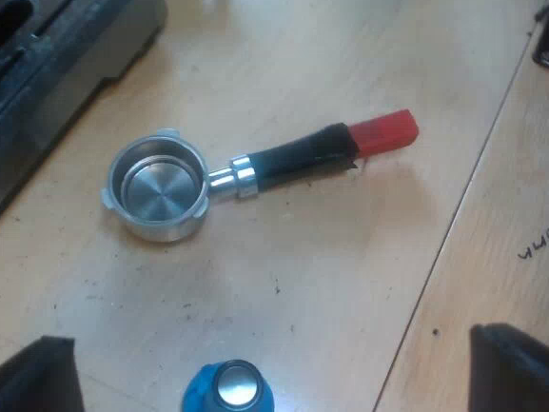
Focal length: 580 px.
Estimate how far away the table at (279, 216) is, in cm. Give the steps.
Real span ≈ 25.3 cm
Edge pixels: (72, 130), (425, 277)
Span in the image = √((425 - 72)² + (277 - 130)²) = 382 px
Distance = focal length · real span / span in the image = 580 · 25.3 / 382 = 38.4 cm
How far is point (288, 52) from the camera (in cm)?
44.0
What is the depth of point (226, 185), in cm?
36.7
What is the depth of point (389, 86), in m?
0.437
